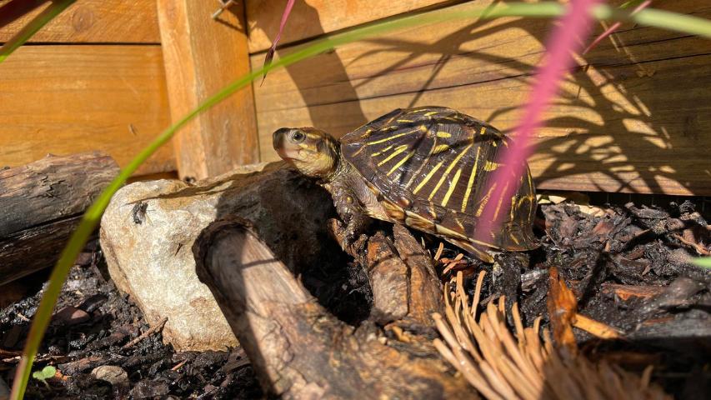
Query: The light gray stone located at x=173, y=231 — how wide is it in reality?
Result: roughly 5.3 inches
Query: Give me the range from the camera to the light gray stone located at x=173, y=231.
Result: About 14.5 inches from the camera.
